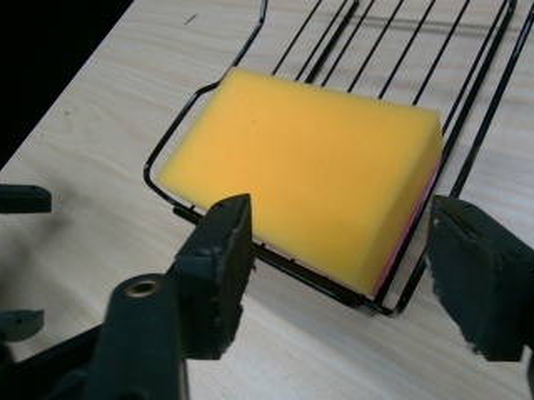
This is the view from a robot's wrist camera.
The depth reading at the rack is 23.0 cm.
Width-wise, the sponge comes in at 6.7 cm.
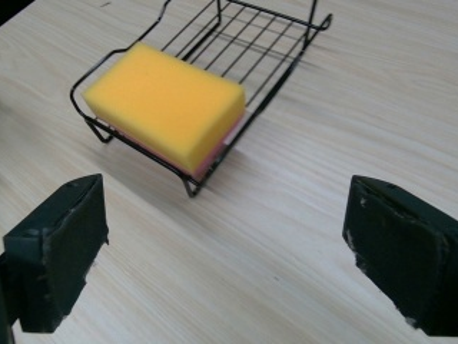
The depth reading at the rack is 33.7 cm.
